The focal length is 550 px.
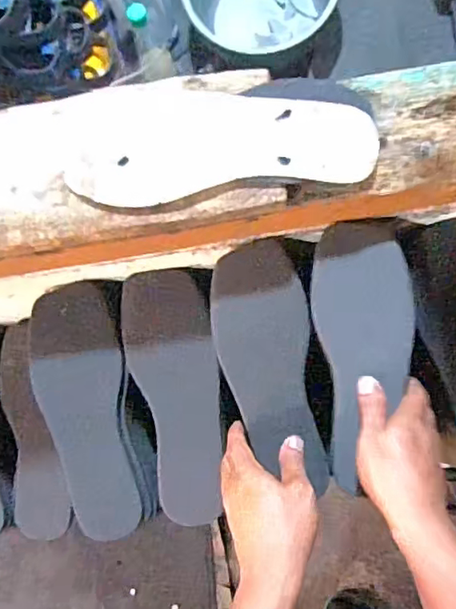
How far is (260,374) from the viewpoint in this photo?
515 millimetres

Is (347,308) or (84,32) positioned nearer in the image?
(347,308)

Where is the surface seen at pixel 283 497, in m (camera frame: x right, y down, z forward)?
(0.044, 0.154, 0.419)

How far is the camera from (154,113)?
48.8cm

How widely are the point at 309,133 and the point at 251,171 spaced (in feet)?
0.188

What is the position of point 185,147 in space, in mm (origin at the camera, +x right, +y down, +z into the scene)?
(-33, -127, 475)

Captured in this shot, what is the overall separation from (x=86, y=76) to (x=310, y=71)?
1.574 feet

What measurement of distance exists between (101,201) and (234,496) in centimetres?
26.6

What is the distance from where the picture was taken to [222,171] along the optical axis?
0.463m

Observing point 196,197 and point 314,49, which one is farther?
point 314,49

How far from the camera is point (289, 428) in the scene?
500 mm

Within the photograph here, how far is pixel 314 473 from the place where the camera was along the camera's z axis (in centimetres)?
48.6

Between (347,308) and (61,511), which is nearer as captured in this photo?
(347,308)

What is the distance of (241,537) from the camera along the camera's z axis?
419 mm

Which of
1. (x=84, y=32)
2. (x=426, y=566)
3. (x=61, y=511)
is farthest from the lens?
(x=61, y=511)

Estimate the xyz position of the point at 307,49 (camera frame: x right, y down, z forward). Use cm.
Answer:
(16.8, -51.6, 118.7)

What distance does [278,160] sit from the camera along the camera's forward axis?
46.1 cm

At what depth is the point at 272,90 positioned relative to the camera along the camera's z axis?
48.4 cm

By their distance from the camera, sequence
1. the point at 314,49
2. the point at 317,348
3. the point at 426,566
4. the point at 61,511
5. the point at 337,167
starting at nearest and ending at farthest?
the point at 426,566 → the point at 337,167 → the point at 317,348 → the point at 61,511 → the point at 314,49

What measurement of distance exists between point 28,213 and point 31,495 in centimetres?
76.3

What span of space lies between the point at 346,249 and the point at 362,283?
34 millimetres

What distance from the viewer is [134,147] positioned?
48.2 centimetres

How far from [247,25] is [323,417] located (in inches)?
37.27
